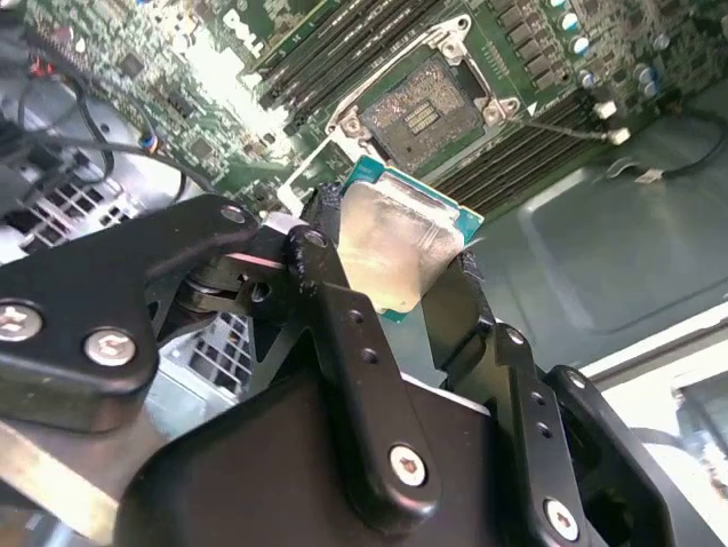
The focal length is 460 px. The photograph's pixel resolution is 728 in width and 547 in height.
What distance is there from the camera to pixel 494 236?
1.011 ft

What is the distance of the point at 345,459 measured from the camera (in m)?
0.064

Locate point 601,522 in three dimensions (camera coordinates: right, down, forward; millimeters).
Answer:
(47, 49, 89)

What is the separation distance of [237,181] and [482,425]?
25.7 cm

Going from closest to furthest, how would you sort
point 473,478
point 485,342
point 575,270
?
point 473,478
point 485,342
point 575,270

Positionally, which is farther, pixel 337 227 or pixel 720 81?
pixel 720 81

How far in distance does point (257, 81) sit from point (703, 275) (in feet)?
0.813

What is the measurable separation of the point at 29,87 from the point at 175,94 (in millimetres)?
86

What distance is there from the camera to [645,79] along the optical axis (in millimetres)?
258

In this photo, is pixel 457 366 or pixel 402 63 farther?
pixel 402 63

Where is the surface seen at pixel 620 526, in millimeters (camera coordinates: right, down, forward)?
(49, 48, 86)

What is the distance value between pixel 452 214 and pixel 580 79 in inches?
6.99

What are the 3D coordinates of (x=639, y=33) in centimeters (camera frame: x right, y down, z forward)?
(15.2, -13.2, 24.8)

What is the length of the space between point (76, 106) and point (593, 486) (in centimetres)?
31.9

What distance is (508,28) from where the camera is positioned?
0.806 ft

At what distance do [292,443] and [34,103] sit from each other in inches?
12.40

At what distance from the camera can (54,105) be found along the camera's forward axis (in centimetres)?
27.6

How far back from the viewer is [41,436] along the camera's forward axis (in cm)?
5.6

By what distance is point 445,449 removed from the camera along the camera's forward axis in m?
0.077

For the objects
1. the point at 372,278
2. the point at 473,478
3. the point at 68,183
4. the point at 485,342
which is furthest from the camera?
the point at 68,183

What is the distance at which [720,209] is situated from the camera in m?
0.212

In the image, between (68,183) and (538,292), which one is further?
(68,183)

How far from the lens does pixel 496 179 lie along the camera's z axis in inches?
11.69
